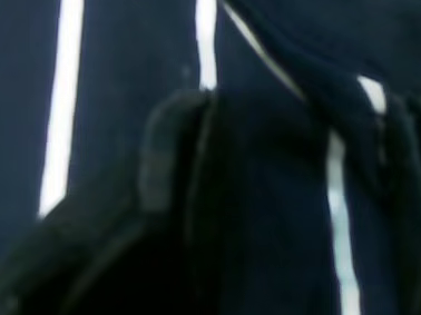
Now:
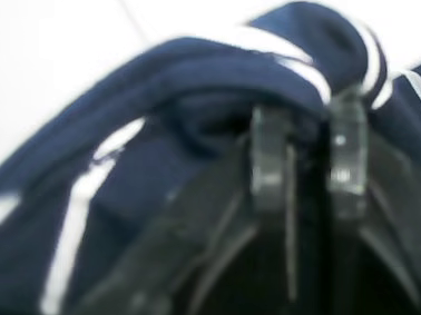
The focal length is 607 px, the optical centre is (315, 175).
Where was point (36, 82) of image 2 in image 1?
out of view
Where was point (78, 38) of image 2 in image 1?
out of view
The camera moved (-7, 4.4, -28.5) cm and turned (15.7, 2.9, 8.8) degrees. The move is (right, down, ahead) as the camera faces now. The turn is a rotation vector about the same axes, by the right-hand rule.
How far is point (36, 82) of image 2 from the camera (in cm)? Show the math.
Match in image 1: out of view, so can't triangulate
Estimated depth ≈ 43.4 cm
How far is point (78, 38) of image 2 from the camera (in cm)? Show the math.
Match in image 1: out of view, so can't triangulate
Estimated depth ≈ 45.3 cm
